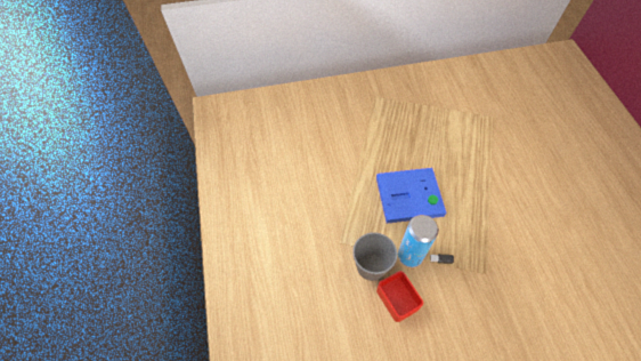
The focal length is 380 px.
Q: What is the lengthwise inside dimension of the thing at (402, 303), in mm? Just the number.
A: 71
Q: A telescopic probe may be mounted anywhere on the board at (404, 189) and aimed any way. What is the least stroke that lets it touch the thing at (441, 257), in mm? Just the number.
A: 86
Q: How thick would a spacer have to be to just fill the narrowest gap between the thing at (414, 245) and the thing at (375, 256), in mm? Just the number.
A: 18
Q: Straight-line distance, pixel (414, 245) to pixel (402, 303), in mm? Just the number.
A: 131
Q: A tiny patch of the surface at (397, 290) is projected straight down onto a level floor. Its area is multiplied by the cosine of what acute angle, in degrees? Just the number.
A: 0
